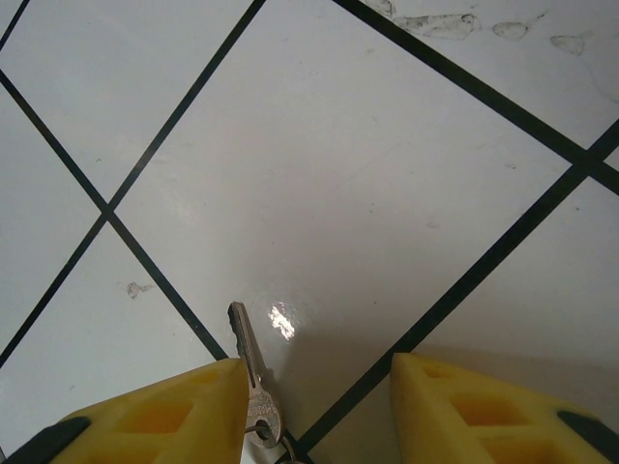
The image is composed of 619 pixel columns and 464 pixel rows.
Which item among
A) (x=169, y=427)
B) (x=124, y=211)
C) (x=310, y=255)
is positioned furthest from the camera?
(x=124, y=211)

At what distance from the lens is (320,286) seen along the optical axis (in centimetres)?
10.3

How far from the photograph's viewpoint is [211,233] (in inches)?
4.58

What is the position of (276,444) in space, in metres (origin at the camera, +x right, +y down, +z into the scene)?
(-0.009, 0.056, 0.102)

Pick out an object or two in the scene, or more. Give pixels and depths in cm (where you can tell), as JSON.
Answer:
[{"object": "tiled floor", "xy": [368, 193], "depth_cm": 10.0}, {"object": "key", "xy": [253, 382]}]

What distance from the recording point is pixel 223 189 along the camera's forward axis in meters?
0.116

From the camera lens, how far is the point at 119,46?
136mm

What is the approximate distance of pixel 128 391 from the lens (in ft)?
0.407

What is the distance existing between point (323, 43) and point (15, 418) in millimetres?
171

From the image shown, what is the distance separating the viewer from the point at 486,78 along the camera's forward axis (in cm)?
9.1

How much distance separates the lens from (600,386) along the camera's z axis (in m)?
0.079

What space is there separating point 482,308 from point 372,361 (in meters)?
0.029

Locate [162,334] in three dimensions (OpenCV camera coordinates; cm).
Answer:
(-4.6, 3.1, 12.0)

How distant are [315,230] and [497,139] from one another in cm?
5.0

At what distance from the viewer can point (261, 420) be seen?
0.342ft

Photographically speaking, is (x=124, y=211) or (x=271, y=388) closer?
(x=271, y=388)

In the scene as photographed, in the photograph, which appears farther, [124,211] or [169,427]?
[124,211]

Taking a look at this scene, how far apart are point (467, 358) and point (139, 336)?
9.9 centimetres
